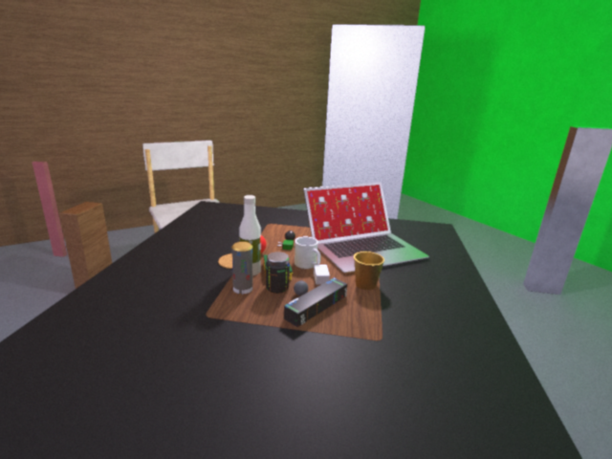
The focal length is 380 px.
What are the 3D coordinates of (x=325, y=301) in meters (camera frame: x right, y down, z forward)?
(0.048, 0.181, 0.939)

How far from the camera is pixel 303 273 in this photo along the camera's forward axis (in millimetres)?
1124

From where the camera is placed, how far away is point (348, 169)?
2311mm

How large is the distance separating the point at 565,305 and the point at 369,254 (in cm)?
194.9

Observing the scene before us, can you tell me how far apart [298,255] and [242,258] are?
0.776ft

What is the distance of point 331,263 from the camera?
46.87 inches

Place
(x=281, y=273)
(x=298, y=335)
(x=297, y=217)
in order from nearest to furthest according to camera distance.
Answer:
(x=298, y=335), (x=281, y=273), (x=297, y=217)

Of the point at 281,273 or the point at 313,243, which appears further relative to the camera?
the point at 313,243

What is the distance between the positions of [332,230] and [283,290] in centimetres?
38.9

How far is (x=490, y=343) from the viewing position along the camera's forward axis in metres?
0.859

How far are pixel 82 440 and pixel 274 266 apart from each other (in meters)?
0.535

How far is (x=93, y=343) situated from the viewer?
79.0 cm

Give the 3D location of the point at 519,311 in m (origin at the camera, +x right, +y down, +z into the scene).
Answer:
(1.272, 0.488, 2.274)

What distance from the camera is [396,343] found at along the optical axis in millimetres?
842

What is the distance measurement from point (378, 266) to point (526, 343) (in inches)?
57.23

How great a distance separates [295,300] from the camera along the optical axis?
910 mm

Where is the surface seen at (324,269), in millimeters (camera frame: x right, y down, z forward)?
(53, 115, 1088)

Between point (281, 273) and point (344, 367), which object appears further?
point (281, 273)

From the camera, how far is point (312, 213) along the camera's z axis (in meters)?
1.308

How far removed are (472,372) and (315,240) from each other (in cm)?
56.8

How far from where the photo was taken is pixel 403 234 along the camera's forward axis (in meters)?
1.443

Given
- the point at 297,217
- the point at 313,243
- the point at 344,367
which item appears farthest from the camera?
the point at 297,217

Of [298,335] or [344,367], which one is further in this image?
[298,335]
